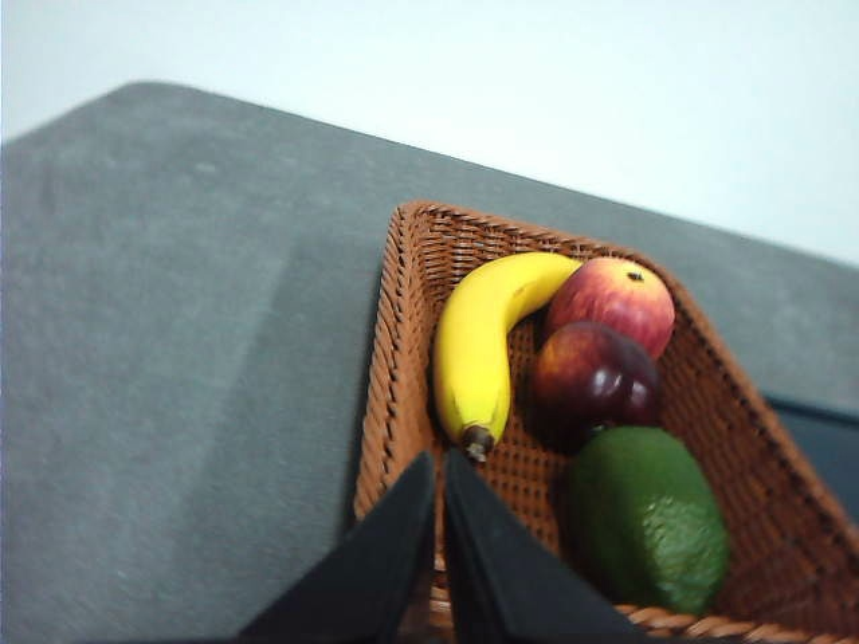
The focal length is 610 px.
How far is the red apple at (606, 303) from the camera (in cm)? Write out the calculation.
Physical size: about 6.8 cm
Edge pixels: (555, 293), (675, 317)
Size in pixels = sqrt((675 - 555)^2 + (317 - 293)^2) = 122 px
Distance = focal length * physical size / size in pixels = 610 * 6.8 / 122 = 34.0 cm
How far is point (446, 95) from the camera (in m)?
0.676
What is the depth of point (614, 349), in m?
0.294
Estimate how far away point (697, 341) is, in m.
0.351
